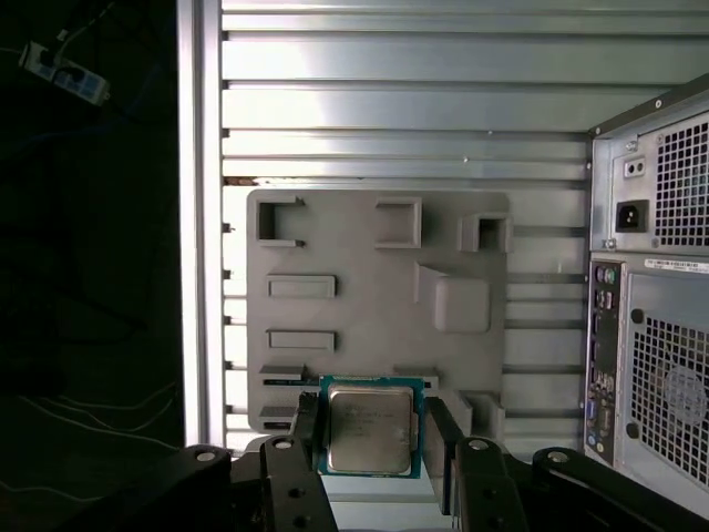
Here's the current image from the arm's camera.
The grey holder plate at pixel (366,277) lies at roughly 14 inches from the camera.
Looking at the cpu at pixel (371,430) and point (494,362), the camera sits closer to the cpu at pixel (371,430).
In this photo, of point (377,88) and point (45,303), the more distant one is point (45,303).
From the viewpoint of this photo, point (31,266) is 47 inches away.
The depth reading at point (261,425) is 14 inches.
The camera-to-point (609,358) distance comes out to 13 inches.
